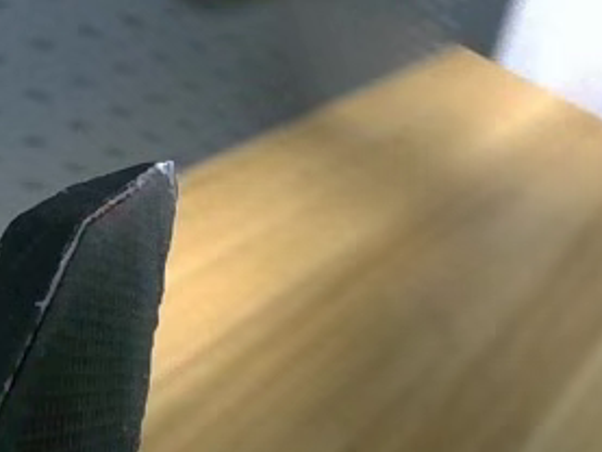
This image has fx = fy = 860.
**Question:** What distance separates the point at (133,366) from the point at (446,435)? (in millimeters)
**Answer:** Around 320 mm, point to point.

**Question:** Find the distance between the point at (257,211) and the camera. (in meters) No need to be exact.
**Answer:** Roughly 0.48 m.

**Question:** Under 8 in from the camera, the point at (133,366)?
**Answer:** yep

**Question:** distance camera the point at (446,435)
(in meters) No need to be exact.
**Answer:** Close to 0.39 m.

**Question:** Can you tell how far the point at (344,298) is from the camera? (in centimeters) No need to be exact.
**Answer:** 44 cm or so.

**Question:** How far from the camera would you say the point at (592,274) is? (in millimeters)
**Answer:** It's 502 mm away.

